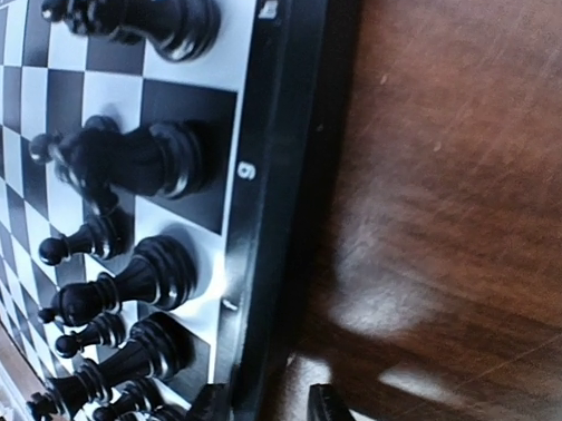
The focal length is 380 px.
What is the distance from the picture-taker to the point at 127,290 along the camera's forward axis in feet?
0.280

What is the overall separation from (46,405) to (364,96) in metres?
0.112

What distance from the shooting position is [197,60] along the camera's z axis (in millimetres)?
74

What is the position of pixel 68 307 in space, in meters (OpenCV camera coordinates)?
(-0.050, 0.024, 0.078)

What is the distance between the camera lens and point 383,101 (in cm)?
7.0

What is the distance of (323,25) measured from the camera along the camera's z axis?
6.0 cm

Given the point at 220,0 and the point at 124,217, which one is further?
the point at 124,217

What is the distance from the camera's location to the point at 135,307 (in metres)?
0.107

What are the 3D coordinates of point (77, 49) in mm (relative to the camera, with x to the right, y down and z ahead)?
(-64, -51, 100)

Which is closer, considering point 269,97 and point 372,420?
point 269,97

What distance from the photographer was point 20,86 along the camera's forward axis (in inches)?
5.26

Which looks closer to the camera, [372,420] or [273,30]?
[273,30]

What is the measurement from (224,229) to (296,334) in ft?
0.116

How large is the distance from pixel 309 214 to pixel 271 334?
0.095ft

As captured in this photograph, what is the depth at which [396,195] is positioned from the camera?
7.4 centimetres

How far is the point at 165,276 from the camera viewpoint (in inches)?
3.37

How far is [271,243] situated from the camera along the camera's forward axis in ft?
0.246

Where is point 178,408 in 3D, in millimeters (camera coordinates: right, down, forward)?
(-33, 65, 109)

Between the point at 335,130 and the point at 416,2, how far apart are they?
3.1 cm

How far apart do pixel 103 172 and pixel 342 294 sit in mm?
58

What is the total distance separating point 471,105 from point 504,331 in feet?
0.149
